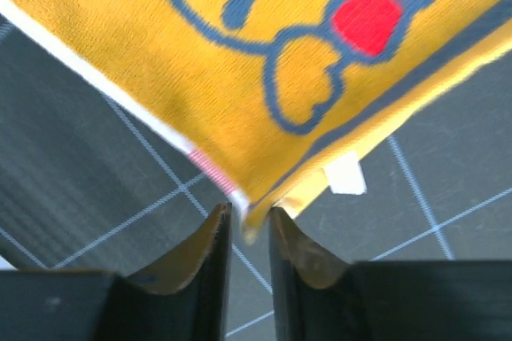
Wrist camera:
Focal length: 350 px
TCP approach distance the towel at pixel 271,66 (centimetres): 5.4
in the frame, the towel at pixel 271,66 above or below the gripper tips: above
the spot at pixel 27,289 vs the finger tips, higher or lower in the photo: lower
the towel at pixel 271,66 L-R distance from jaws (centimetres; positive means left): -1.0
